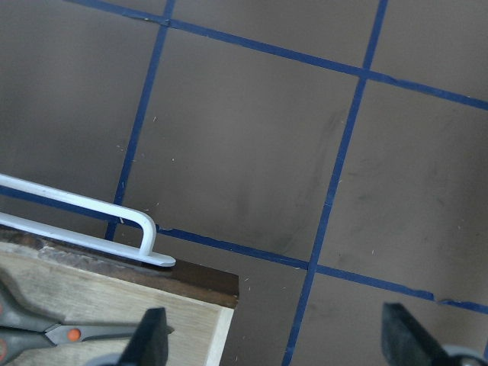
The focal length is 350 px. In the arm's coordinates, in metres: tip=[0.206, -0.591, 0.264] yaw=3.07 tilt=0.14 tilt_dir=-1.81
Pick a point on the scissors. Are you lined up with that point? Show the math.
Scissors: at (26, 331)
Going straight down, the gripper lands at: (253, 239)
Error right in the picture ≈ -0.196 m
Error up in the picture ≈ -0.056 m
Picture right, in the arm's axes = (cos(yaw), sin(yaw)) = (cos(3.07), sin(3.07)) = (-0.997, 0.072)
Picture up, in the arm's axes = (-sin(yaw), cos(yaw)) = (-0.072, -0.997)
Move = error right * picture right + error up * picture up = -0.196 * (-0.997, 0.072) + (-0.056) * (-0.072, -0.997) = (0.199, 0.042) m
Goal = tip + move = (0.206, -0.591) + (0.199, 0.042) = (0.405, -0.549) m
Length of the move = sqrt(0.199^2 + 0.042^2) = 0.203 m
Lined up (within 0.02 m)? 0.203 >= 0.02, so no
